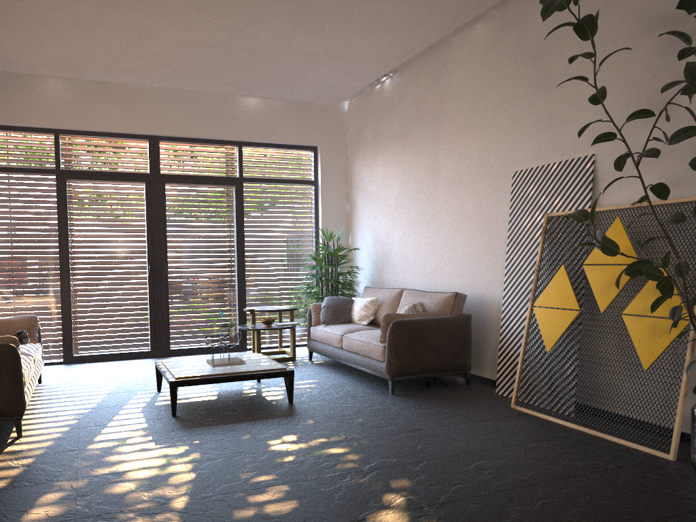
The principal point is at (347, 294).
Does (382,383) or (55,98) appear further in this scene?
(55,98)

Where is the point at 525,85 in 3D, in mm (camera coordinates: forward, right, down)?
(5291, 1562, -1830)

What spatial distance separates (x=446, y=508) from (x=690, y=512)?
45.5 inches

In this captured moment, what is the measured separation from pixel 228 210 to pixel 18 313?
2925 millimetres

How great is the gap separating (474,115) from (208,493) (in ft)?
14.6

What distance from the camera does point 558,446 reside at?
3905 millimetres

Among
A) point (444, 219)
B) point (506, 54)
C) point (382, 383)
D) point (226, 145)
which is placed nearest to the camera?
point (506, 54)

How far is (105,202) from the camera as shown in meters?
7.71

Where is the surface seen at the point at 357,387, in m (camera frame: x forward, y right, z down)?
(5.88, 0.09, 0.91)

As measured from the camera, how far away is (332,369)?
688 cm

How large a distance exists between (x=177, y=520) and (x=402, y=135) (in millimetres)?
5602

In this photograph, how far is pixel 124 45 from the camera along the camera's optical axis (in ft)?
19.7

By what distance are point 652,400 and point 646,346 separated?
0.54 metres

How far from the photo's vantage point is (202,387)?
596 cm

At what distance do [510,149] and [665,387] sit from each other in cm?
250

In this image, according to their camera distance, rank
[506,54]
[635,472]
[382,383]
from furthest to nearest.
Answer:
1. [382,383]
2. [506,54]
3. [635,472]

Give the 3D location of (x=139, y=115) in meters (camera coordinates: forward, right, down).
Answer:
(7.67, -2.65, -2.28)

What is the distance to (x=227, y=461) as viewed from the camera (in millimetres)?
3722

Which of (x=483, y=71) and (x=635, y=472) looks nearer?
(x=635, y=472)

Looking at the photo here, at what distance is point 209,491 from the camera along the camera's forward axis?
3234 millimetres

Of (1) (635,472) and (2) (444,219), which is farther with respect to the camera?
(2) (444,219)

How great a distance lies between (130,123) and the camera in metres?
7.62

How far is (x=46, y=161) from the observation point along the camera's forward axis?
742 cm
